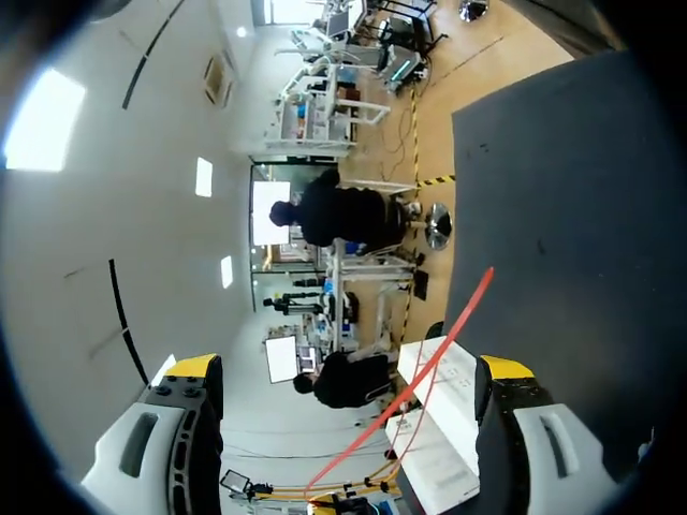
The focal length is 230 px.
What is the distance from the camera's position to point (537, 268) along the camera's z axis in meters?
0.23

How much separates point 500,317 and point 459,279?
120 millimetres

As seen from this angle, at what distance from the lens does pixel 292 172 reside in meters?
5.41

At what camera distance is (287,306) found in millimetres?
3906

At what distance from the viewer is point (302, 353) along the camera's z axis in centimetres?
245.1

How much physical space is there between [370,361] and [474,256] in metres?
1.73

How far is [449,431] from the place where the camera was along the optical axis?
229 millimetres

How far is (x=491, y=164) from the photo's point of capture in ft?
0.96

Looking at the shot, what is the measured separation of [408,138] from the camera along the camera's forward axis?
199.2cm

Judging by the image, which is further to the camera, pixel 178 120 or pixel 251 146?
pixel 251 146

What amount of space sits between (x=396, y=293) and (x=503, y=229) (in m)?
2.19

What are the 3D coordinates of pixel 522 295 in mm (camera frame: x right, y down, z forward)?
(245, 47, 250)

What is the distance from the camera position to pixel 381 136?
266.8 centimetres

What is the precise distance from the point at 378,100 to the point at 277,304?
3743 millimetres

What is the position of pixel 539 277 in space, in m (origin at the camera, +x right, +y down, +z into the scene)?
(0.252, 0.020, 0.221)

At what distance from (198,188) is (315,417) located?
3689 mm

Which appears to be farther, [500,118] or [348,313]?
[348,313]

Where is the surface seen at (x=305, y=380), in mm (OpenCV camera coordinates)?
(-385, 1035, 1775)

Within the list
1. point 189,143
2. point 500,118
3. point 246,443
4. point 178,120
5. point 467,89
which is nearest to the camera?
point 500,118

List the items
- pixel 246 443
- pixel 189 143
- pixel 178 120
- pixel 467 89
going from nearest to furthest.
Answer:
1. pixel 467 89
2. pixel 178 120
3. pixel 246 443
4. pixel 189 143

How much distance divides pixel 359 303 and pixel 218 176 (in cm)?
343.9

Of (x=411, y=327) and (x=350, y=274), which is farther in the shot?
(x=411, y=327)

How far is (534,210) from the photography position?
225 millimetres
